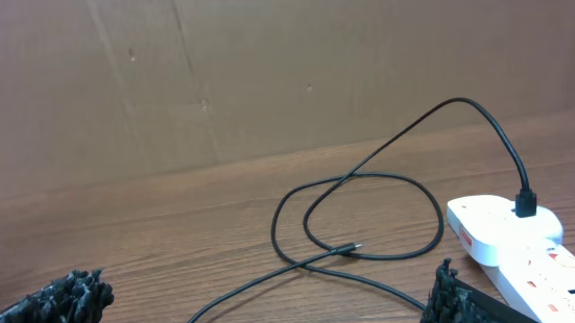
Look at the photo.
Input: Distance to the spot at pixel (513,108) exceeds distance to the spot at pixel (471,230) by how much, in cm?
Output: 30.6
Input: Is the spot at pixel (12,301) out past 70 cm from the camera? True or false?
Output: False.
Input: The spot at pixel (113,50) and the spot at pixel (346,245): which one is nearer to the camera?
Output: spot at pixel (346,245)
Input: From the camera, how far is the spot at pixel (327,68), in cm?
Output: 57.9
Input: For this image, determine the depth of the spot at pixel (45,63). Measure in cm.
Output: 58.0
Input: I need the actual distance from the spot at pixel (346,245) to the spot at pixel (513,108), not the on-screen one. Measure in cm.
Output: 44.6
